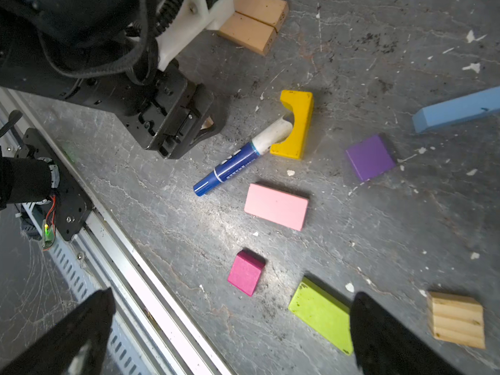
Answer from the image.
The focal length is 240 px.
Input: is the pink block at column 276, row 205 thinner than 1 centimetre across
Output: No.
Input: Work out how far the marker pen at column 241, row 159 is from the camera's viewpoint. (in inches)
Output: 10 inches.
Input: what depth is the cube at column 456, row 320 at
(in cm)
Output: 18 centimetres.
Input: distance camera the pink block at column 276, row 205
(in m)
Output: 0.24 metres.
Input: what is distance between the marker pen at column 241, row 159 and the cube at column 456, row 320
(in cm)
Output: 21 centimetres.
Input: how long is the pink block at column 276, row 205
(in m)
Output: 0.06 metres.
